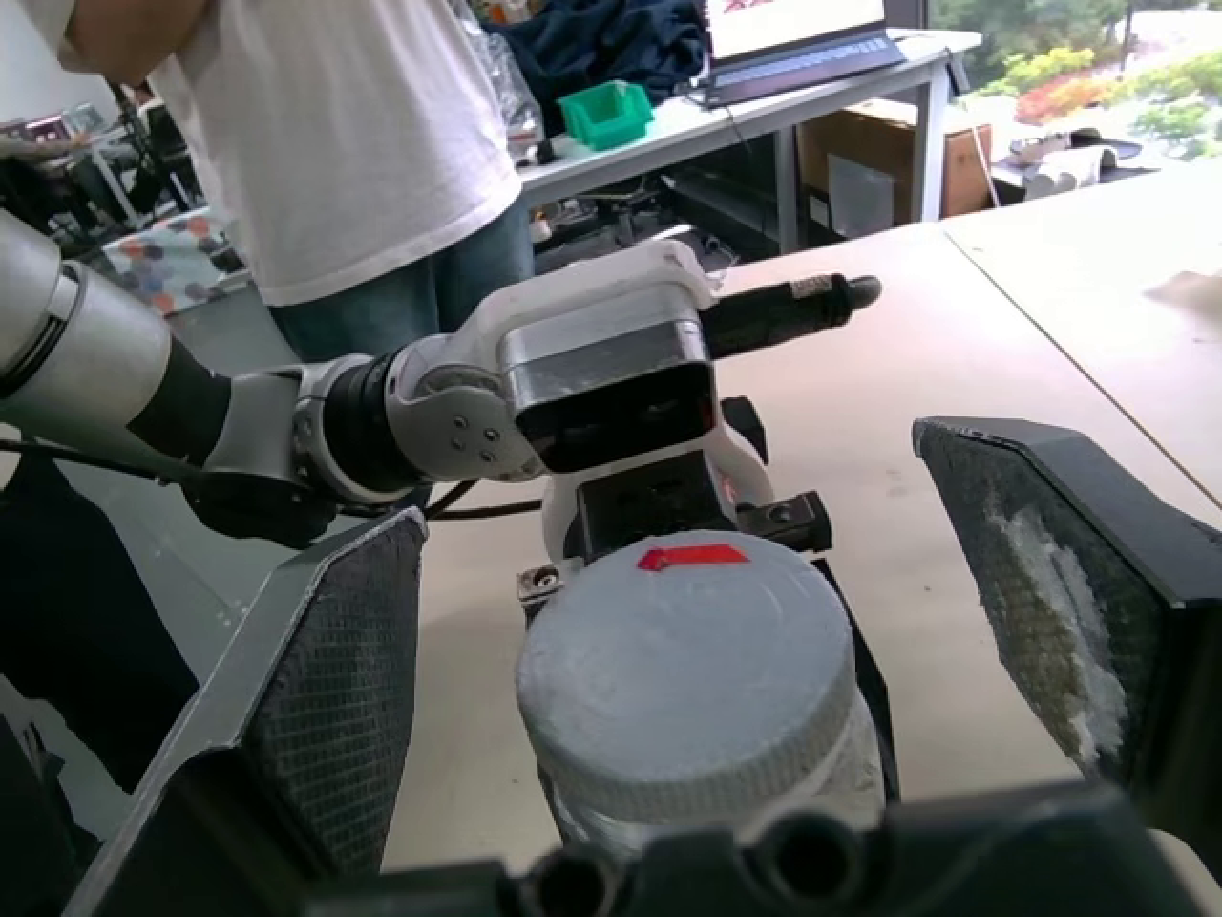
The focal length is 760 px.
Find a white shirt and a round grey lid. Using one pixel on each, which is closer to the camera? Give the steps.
White shirt: at (340, 125), depth ≈ 86.5 cm
Round grey lid: at (684, 688), depth ≈ 8.6 cm
Depths: 8.6 < 86.5
Answer: round grey lid
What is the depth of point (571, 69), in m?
1.28
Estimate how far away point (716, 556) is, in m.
0.10
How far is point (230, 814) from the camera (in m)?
0.06
